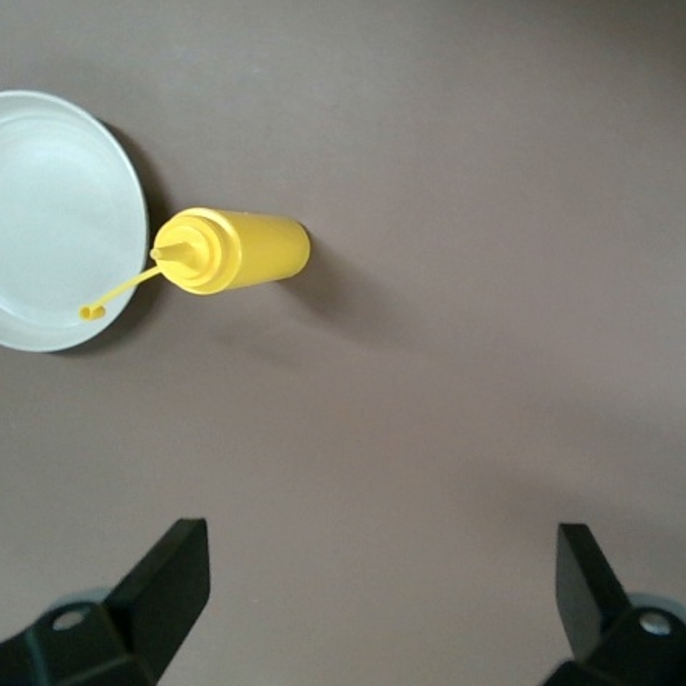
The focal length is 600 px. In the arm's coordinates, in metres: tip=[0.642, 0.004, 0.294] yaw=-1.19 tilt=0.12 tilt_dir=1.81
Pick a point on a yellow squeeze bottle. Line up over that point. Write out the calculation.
Yellow squeeze bottle: at (209, 251)
Where the gripper would land: (456, 359)
Gap right in the picture ~ -0.120 m
Gap up in the picture ~ 0.082 m
Picture right, in the arm's axes = (cos(yaw), sin(yaw)) = (cos(-1.19), sin(-1.19)) = (0.372, -0.928)
Picture up, in the arm's axes = (-sin(yaw), cos(yaw)) = (0.928, 0.372)
Move = gap right * picture right + gap up * picture up = -0.120 * (0.372, -0.928) + 0.082 * (0.928, 0.372) = (0.031, 0.142) m
New position = tip + move = (0.642, 0.004) + (0.031, 0.142) = (0.673, 0.146) m
Distance to move = sqrt(0.031**2 + 0.142**2) = 0.145 m
Lined up before the move (within 0.02 m)? 0.145 >= 0.02, so no
